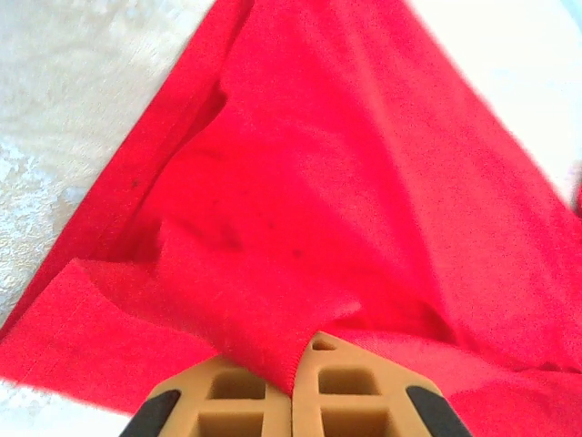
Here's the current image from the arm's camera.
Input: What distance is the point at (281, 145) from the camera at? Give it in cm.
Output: 19.7
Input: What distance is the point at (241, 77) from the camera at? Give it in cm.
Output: 18.6
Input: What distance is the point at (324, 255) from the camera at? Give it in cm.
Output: 21.4
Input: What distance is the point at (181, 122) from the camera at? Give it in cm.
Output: 17.0
